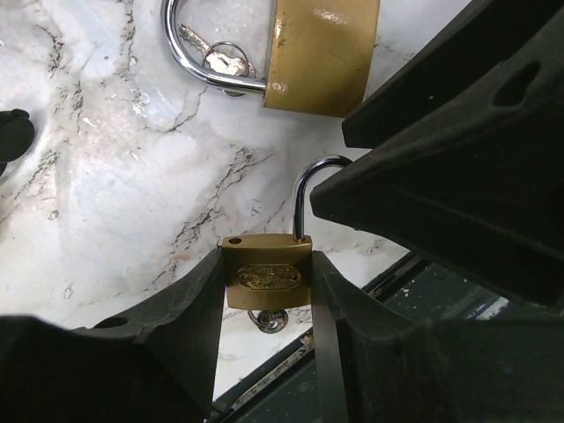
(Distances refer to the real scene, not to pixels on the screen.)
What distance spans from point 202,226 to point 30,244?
0.286ft

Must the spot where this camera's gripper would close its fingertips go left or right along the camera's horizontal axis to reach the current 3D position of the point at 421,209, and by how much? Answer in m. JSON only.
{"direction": "right", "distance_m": 0.048}

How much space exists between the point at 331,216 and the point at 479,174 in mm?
53

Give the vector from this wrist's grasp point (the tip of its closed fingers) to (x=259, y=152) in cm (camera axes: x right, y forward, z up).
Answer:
(-0.7, 3.9, 5.3)

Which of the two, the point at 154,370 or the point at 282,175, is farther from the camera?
the point at 282,175

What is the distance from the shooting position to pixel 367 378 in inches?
2.10

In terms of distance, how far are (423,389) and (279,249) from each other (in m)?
0.10

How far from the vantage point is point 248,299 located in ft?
0.48

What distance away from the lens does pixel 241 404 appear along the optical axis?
23.7 centimetres

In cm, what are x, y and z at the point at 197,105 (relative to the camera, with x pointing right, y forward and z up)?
(-4.4, 17.5, 5.6)

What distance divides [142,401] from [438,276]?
0.724 ft

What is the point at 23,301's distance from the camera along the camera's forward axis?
0.601ft

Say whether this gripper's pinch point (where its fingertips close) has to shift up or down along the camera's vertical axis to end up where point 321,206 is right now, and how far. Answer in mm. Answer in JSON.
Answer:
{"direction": "up", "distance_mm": 22}

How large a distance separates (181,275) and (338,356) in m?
0.15

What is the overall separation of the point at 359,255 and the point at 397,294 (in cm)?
4.4

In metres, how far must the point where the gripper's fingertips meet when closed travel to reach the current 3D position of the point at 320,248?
0.07

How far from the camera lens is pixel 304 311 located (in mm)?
222

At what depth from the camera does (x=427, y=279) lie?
0.24m

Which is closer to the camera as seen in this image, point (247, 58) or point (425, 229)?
point (425, 229)

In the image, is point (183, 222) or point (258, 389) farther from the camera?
point (258, 389)

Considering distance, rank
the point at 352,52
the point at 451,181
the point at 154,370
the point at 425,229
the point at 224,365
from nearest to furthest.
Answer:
the point at 154,370 → the point at 451,181 → the point at 425,229 → the point at 352,52 → the point at 224,365

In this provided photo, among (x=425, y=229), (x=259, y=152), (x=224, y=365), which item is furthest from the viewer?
(x=224, y=365)

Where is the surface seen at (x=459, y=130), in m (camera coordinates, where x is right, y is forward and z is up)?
(0.038, 0.075, 0.019)

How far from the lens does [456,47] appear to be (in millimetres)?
107

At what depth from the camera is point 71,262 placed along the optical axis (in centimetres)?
18.3

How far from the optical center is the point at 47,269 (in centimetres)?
18.1

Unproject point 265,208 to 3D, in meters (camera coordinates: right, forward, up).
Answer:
(-0.011, 0.197, 0.004)
